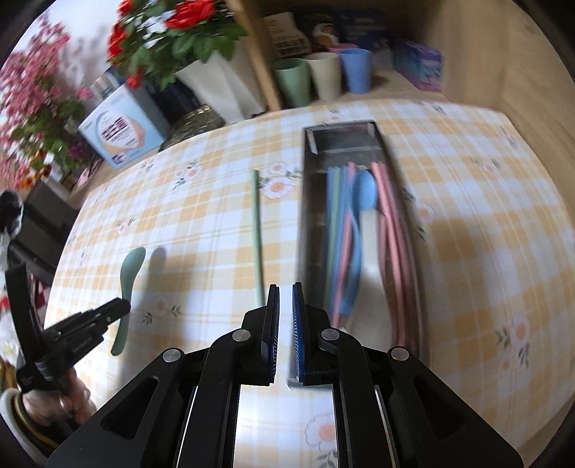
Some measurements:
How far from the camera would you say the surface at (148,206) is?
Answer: Approximately 346 millimetres.
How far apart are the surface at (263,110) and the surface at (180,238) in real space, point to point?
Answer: About 340 millimetres apart.
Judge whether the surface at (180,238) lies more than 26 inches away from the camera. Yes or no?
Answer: no
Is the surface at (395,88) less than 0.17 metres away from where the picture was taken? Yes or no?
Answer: no
